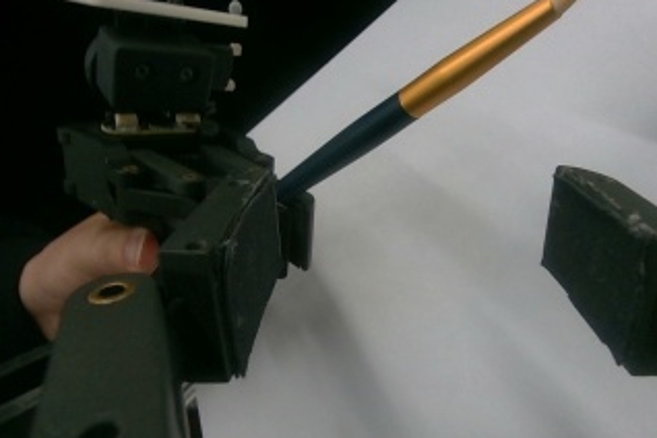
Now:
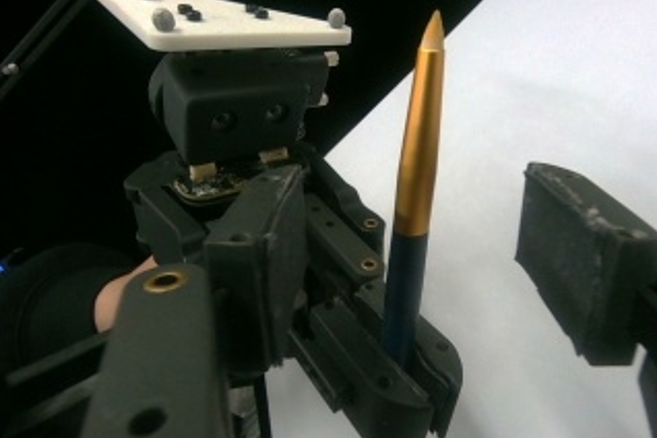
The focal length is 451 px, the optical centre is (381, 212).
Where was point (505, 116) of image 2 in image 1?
hidden
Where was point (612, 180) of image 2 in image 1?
[485, 148]
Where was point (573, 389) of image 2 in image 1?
[449, 296]
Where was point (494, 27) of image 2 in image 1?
[401, 28]
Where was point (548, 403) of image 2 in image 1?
[431, 309]
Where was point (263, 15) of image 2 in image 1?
moved
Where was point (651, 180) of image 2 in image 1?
[512, 146]
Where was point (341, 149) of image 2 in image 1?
[259, 130]
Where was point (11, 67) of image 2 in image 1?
out of view
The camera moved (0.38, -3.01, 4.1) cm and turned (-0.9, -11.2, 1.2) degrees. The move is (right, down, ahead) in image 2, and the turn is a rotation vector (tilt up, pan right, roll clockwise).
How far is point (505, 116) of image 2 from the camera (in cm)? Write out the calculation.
In image 1: hidden, so can't triangulate
Estimated depth ≈ 30.8 cm
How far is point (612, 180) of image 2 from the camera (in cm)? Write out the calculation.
In image 1: (485, 148)
Lens distortion: small
Corrected for the turn = (485, 148) rotated by (0.9, 11.2, -1.2) degrees = (582, 133)
Parallax in y = 133 − 180 = -47 px
Pixels from centre = 133 − 212 = -79 px
Depth = (focal length × move down − pixels from centre × move ahead) / parallax = (451 × (-3.01) − (-79) × 4.1) / (-47) = (-1357.51 − (-323.9)) / (-47) = -1033.61 / (-47) = 22.0 cm
